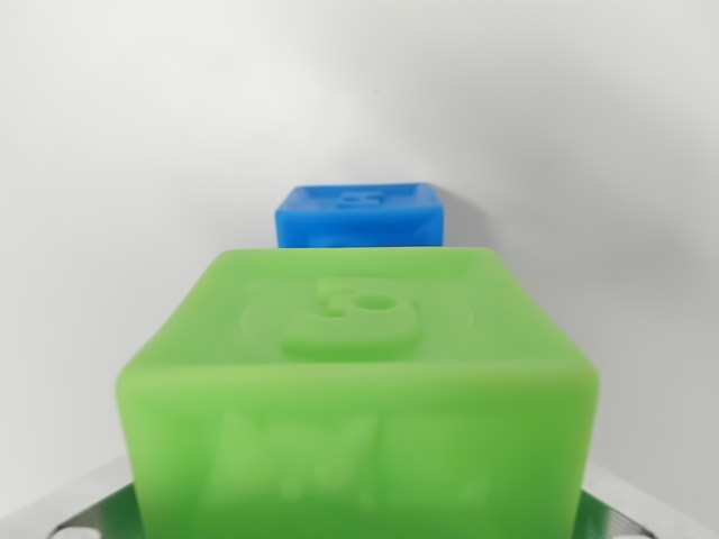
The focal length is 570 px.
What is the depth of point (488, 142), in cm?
22.2
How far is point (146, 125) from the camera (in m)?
0.221
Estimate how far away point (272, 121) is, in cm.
22.1
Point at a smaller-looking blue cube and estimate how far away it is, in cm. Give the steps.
Pixel: (360, 216)
Edges: (275, 217), (444, 214)
Size in pixels = √((444 − 275)² + (217 − 214)²) = 169 px
True size ≈ 5.4 cm
Depth = focal length × true size / size in pixels = 570 × 5.4 / 169 = 18.2 cm
